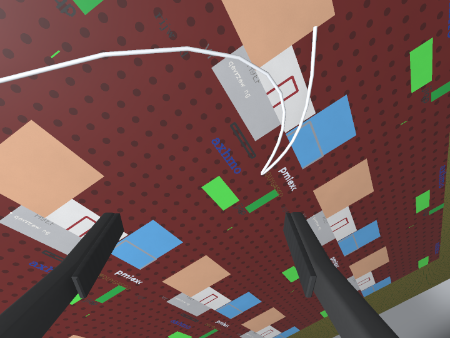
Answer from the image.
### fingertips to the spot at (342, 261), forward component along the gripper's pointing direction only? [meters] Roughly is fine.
0.21 m.

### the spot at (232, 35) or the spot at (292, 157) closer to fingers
The spot at (232, 35).

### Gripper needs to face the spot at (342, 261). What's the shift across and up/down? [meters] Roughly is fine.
0.22 m right, 0.26 m down.

